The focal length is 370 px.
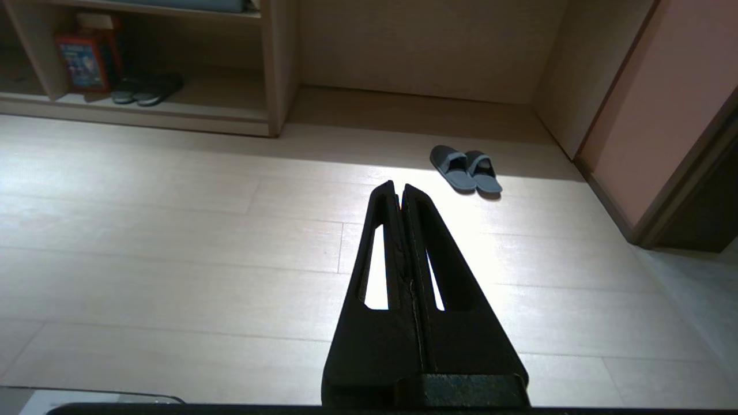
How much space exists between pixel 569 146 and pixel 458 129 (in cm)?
45.4

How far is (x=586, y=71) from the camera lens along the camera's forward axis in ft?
4.709

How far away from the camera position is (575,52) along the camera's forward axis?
1516 mm

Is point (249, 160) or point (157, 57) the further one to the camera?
point (157, 57)

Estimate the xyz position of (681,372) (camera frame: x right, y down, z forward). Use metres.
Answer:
(0.695, 0.369, 0.831)

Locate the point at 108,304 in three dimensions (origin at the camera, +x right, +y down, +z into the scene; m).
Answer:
(-0.591, 0.215, 0.827)

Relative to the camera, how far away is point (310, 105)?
1.662 meters

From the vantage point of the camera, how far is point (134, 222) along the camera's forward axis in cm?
103.2

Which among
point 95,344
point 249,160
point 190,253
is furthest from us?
point 249,160

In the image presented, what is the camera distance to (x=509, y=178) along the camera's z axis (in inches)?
53.96

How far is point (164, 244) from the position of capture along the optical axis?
3.208ft

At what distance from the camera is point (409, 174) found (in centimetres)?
132.2

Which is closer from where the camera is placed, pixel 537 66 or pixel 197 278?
pixel 197 278

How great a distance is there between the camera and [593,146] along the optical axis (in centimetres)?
138.2

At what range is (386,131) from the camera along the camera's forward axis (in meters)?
1.550

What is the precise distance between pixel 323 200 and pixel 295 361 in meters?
0.534

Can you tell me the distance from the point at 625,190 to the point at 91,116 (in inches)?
74.97

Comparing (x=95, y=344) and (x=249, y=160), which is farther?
(x=249, y=160)

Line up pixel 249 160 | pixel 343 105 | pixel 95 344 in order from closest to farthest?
pixel 95 344 < pixel 249 160 < pixel 343 105

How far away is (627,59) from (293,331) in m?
1.348

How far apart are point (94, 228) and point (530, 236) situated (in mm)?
1246

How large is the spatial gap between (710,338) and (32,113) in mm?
2249

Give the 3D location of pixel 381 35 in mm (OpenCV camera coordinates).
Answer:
(43, -784, 1690)
